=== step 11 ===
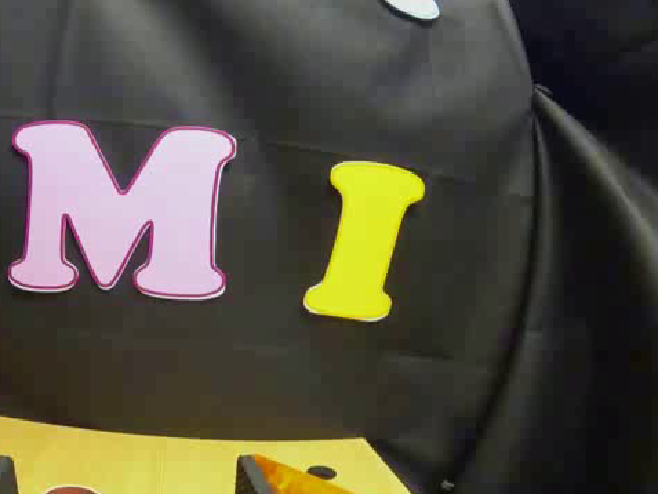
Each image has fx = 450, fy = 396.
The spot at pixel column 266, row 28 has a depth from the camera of 66.9 centimeters.
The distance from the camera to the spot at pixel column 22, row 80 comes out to 52.7 centimeters.
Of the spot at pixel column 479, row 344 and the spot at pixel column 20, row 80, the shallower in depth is the spot at pixel column 20, row 80.
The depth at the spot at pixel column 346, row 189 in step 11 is 74.6 centimeters.
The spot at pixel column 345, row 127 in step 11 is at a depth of 73.4 centimeters.
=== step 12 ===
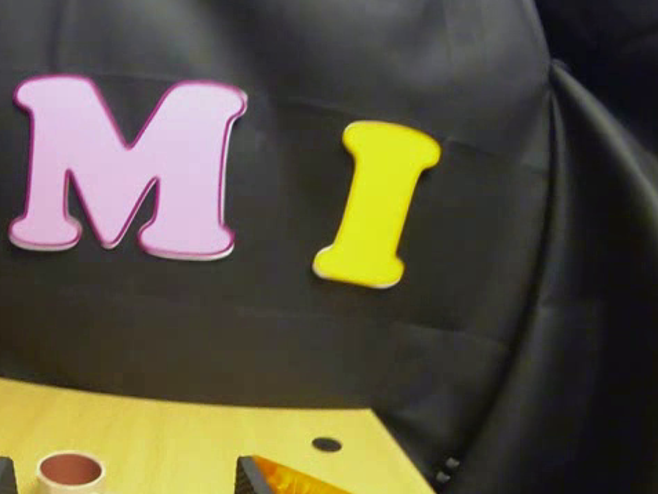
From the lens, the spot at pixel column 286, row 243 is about 70.7 centimeters away.
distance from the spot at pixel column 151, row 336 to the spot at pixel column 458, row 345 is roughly 59.8 centimeters
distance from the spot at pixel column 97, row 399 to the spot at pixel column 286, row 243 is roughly 46.7 centimeters
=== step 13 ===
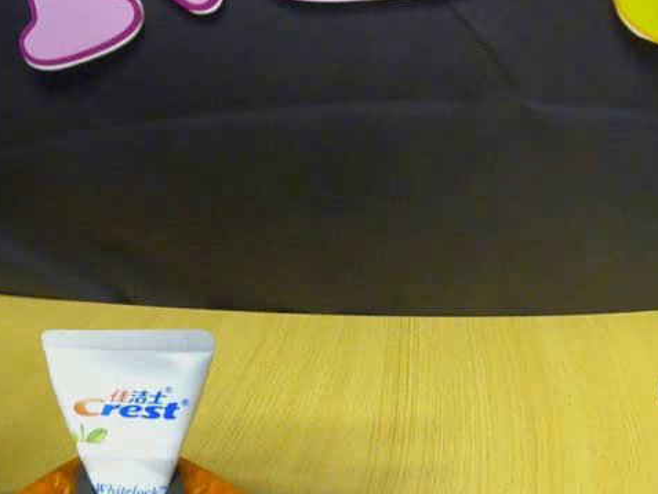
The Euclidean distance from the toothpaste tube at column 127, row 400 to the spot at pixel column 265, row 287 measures 35.7 centimeters.
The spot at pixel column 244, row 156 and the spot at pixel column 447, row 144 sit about 16.4 centimeters from each other.
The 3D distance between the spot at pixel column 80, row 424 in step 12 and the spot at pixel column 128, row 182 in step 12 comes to 45.4 centimeters.
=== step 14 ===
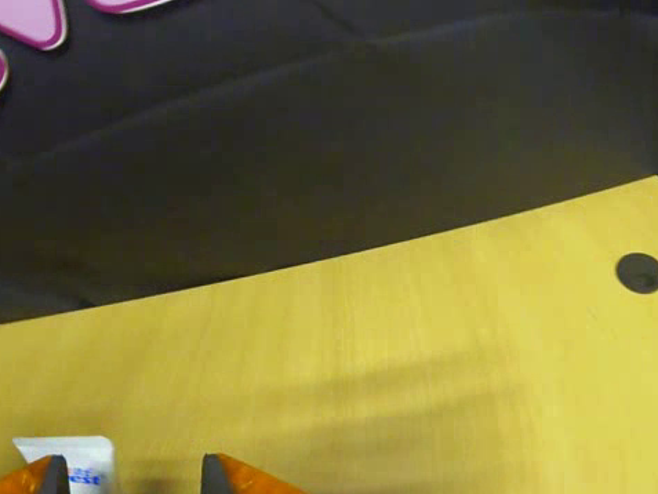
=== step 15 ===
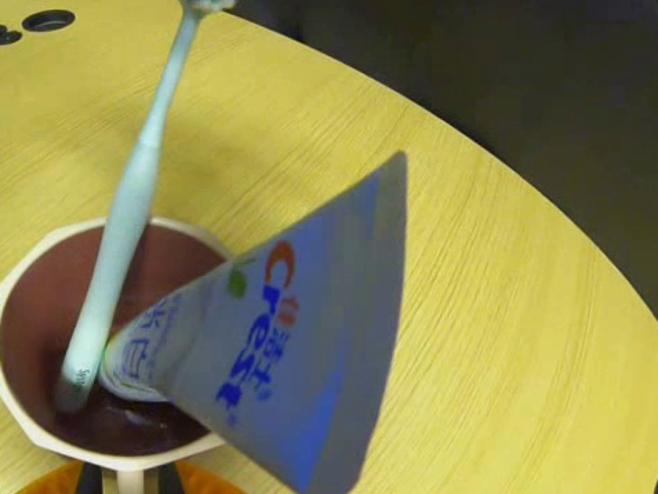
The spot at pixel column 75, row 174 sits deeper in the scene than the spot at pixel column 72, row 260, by 12.3 centimeters.
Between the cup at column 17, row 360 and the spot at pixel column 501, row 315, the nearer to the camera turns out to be the cup at column 17, row 360.
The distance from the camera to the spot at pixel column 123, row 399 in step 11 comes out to 67.7 centimeters.
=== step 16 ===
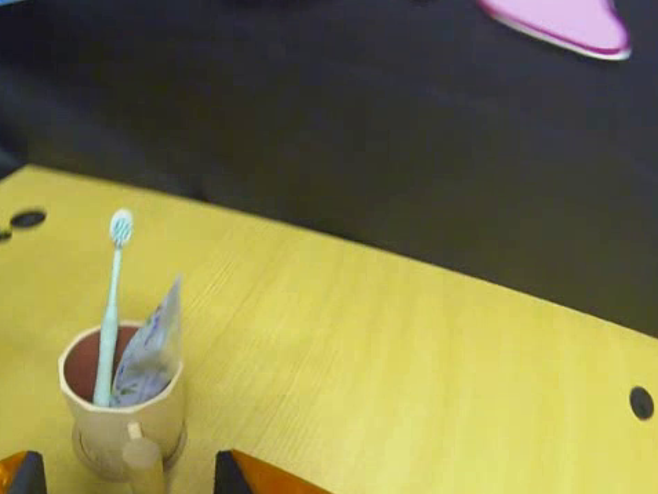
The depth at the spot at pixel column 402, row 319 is 45.1 centimeters.
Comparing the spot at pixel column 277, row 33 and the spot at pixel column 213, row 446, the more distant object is the spot at pixel column 277, row 33.
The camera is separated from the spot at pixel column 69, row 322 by 36.5 centimeters.
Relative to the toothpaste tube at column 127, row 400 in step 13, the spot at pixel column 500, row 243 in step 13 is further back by 28.5 centimeters.
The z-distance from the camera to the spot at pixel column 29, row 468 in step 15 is 13.7 centimeters.
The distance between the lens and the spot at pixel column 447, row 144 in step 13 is 33.1 centimeters.
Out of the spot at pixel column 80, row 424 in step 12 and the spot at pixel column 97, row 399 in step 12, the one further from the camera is the spot at pixel column 97, row 399 in step 12.
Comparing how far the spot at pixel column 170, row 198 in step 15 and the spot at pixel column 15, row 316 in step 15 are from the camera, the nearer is the spot at pixel column 15, row 316 in step 15.
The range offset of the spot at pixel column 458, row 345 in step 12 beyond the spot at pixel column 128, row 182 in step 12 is 26.2 centimeters.
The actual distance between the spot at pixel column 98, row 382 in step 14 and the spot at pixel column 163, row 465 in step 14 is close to 16.4 centimeters.
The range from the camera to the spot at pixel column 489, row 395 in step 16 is 38.2 centimeters.
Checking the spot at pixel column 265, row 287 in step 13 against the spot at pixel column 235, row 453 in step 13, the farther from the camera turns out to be the spot at pixel column 265, row 287 in step 13.
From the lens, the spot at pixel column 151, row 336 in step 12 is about 67.8 centimeters away.
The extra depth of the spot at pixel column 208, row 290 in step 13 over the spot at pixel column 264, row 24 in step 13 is 18.2 centimeters.
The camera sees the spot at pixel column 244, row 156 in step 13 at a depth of 35.1 centimeters.
